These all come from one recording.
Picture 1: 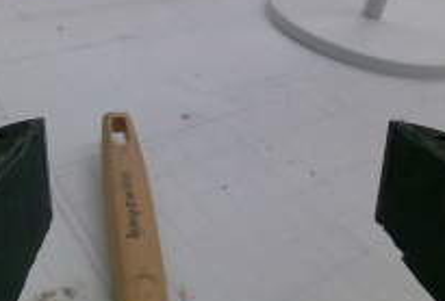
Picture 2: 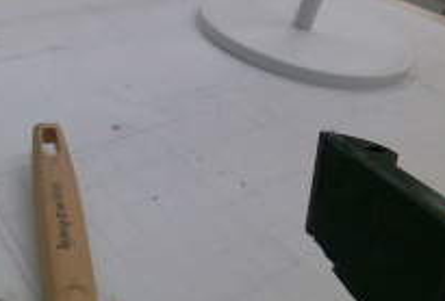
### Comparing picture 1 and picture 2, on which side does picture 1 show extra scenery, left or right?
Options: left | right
left

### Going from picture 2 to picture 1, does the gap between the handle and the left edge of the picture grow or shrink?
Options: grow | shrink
grow

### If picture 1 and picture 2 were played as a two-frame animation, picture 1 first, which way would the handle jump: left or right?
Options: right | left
left

